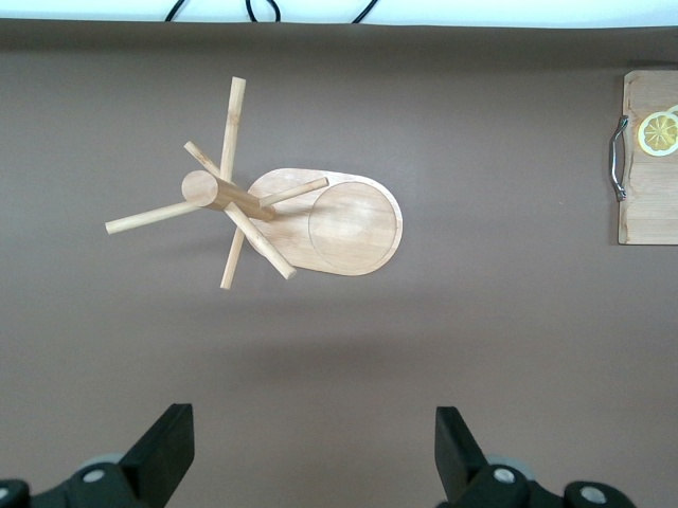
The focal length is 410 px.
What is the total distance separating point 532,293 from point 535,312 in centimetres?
2.8

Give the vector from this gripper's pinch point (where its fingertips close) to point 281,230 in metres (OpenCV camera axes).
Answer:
(-0.072, -0.101, 0.394)

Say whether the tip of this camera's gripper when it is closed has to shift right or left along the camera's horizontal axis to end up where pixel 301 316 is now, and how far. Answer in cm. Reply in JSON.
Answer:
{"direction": "left", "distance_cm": 4.7}

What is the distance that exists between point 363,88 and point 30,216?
1.592ft

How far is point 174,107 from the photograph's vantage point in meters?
0.549

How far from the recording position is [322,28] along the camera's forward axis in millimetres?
549

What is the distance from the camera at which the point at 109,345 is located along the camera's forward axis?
0.567m

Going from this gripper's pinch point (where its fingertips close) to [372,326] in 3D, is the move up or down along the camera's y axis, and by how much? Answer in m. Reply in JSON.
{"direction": "down", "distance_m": 0.033}

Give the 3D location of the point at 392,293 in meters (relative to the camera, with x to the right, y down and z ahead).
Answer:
(0.070, 0.049, 0.574)

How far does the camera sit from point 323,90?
0.554 metres

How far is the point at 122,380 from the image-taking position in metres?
0.570

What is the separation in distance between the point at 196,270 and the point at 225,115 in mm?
214

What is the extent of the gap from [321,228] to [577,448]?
19.40 inches

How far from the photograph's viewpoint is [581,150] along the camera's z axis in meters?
0.568

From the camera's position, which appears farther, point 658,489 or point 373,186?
point 658,489

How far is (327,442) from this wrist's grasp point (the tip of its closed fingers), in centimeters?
46.6

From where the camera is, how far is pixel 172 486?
0.132 m

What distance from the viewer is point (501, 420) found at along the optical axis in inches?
23.23

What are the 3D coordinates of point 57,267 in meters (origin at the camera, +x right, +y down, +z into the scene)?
(-0.390, 0.012, 0.558)

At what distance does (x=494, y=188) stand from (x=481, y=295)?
15.0 centimetres

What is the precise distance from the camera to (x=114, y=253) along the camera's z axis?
1.835 ft

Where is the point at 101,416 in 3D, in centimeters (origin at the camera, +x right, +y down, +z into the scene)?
(-33.9, 22.2, 57.2)

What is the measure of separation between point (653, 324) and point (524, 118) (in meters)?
0.351

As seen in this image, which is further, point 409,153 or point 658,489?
point 658,489

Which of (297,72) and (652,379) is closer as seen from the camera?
(297,72)
